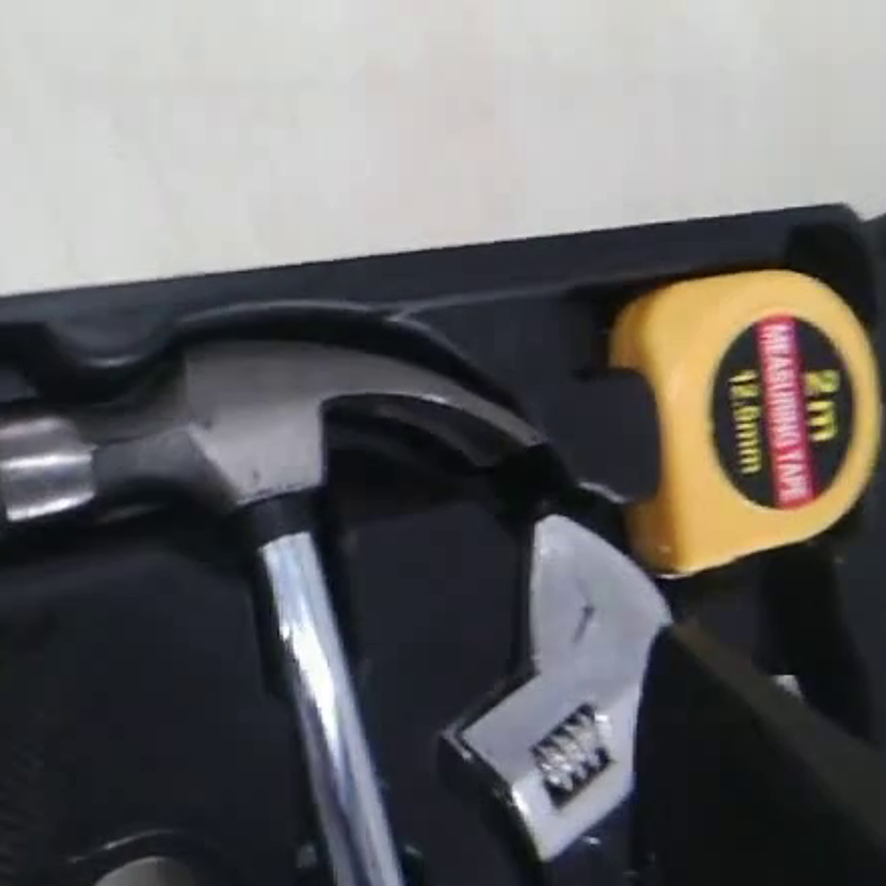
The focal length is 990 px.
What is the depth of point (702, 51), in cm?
24.0
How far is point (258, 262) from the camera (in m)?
0.192
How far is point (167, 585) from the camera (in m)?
0.160
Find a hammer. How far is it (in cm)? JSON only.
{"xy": [224, 432], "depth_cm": 16.3}
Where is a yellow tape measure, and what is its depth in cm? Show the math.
Pixel: (756, 360)
Endpoints: (734, 273), (764, 549)
Span in the image = sqrt((764 - 734)^2 + (549 - 273)^2) = 278 px
Real span: about 5.7 cm
Depth = focal length * real span / span in the image = 990 * 5.7 / 278 = 20.3 cm
